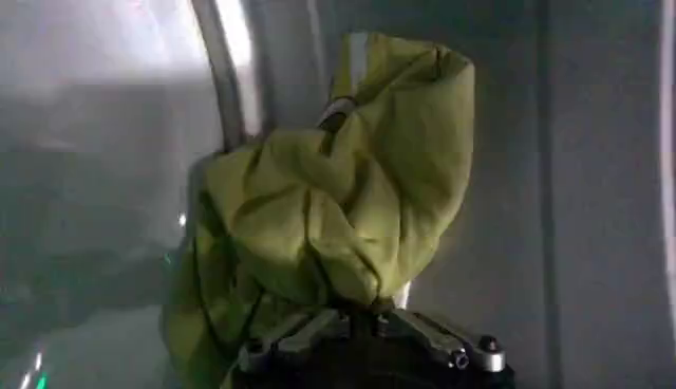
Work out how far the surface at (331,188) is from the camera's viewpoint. 6.3 in
